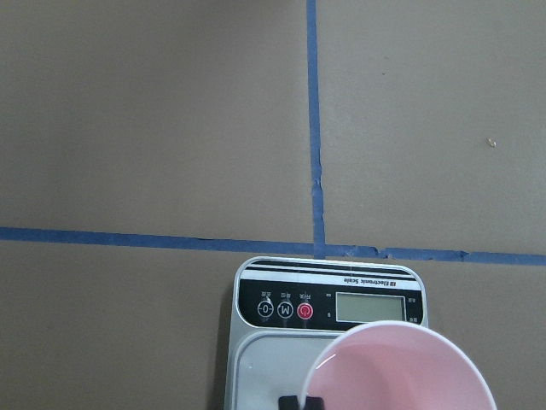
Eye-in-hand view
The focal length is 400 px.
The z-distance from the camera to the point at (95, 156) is 13.1 inches.
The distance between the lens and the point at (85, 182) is 12.8 inches.
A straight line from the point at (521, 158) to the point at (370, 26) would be 8.0 inches long.
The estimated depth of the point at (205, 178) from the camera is 13.4 inches.
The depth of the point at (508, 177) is 15.0 inches.
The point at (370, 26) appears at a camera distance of 16.5 inches.
